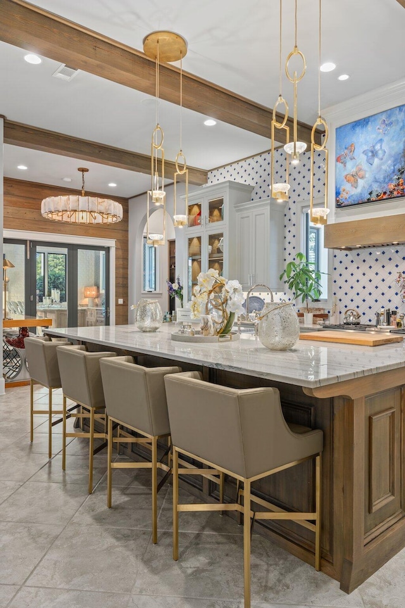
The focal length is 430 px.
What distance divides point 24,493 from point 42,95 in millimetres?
3608

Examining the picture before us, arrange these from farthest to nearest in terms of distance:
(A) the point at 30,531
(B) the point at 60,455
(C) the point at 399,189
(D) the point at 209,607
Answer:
(C) the point at 399,189, (B) the point at 60,455, (A) the point at 30,531, (D) the point at 209,607

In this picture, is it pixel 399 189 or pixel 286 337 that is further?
pixel 399 189

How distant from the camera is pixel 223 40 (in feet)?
10.7

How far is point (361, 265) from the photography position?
177 inches

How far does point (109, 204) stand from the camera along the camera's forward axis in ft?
18.9

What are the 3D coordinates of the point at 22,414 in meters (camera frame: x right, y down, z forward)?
(-1.75, 1.08, 4.20)

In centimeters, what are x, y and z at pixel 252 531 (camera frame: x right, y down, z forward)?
(24, 109, 207)

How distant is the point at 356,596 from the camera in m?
1.64

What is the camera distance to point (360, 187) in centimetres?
418

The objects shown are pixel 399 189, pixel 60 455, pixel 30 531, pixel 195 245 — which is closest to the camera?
pixel 30 531

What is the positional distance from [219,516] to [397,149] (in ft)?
11.3

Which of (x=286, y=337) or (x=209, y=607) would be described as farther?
(x=286, y=337)

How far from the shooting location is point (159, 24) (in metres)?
3.08

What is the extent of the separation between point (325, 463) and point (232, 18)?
292 centimetres

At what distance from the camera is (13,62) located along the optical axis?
361 centimetres

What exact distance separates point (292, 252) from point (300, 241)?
17cm

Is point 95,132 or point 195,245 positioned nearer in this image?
point 95,132

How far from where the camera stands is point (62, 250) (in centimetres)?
787

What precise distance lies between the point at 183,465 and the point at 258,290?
349cm

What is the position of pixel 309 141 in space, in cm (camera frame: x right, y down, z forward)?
(120, -183, 486)

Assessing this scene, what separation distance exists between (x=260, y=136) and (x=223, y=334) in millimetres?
3395

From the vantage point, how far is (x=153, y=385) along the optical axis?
1991mm
